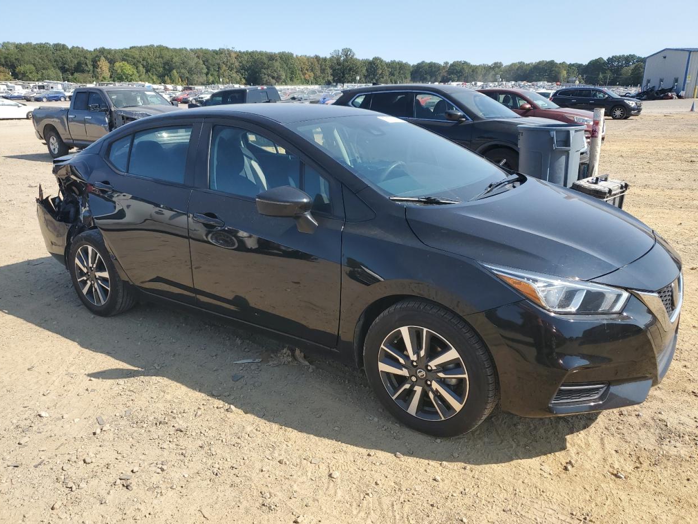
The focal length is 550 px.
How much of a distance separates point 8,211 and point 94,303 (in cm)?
521

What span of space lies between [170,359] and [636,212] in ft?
21.5

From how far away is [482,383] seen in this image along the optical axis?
2719 millimetres

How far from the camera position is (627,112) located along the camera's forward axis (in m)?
27.8

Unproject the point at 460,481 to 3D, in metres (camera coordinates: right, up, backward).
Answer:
(0.55, -1.08, -2.71)

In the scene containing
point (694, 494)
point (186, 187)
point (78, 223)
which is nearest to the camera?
point (694, 494)

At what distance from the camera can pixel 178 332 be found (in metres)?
4.48

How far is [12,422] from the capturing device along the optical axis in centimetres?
334

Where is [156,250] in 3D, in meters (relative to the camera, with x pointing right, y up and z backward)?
(-1.41, 0.08, -4.05)

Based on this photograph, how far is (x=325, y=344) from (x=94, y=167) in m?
2.63

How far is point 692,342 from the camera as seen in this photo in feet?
12.9

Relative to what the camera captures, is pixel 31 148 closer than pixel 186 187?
No

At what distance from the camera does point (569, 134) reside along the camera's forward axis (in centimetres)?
559

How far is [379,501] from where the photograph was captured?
260 cm

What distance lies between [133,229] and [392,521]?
9.37 ft

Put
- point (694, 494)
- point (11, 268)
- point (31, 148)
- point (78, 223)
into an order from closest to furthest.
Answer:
point (694, 494) → point (78, 223) → point (11, 268) → point (31, 148)

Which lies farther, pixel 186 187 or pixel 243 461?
pixel 186 187

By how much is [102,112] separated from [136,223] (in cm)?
1073

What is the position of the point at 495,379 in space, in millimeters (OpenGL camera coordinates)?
(725, -579, -2723)

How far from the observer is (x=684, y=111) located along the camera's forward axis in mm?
33809

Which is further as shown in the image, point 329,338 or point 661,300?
point 329,338

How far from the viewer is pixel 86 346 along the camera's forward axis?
428 cm

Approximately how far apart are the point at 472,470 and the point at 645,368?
3.23 feet
